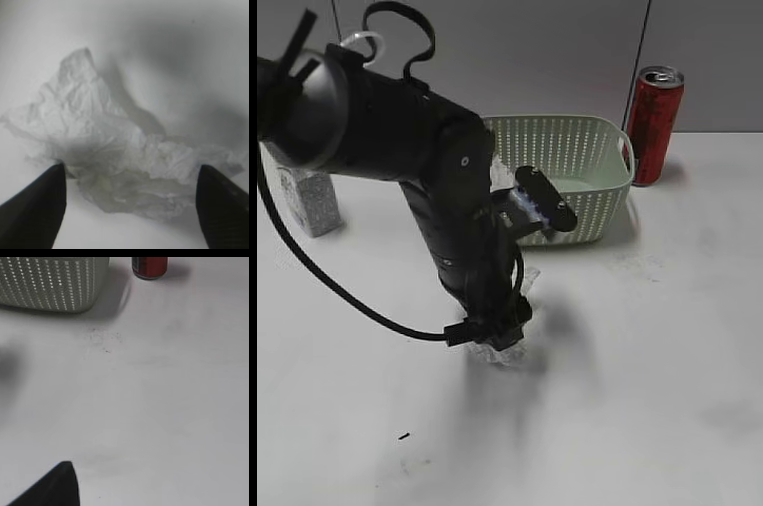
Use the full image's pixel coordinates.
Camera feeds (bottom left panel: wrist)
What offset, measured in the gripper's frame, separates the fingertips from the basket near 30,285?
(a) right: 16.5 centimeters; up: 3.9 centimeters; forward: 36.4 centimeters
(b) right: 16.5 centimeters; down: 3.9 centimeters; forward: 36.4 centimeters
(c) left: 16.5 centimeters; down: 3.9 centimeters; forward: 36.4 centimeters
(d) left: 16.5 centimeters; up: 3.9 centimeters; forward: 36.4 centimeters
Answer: (d)
